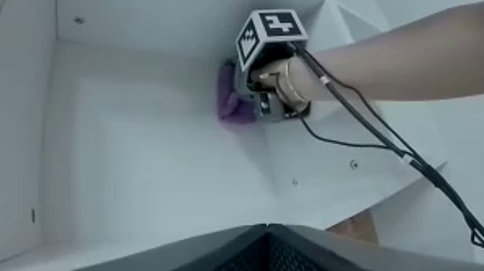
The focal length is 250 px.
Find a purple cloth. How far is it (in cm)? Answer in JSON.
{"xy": [234, 110], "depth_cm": 46.5}
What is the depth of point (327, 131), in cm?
39.0
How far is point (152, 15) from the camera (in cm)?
34.3
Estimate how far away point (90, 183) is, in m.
0.285
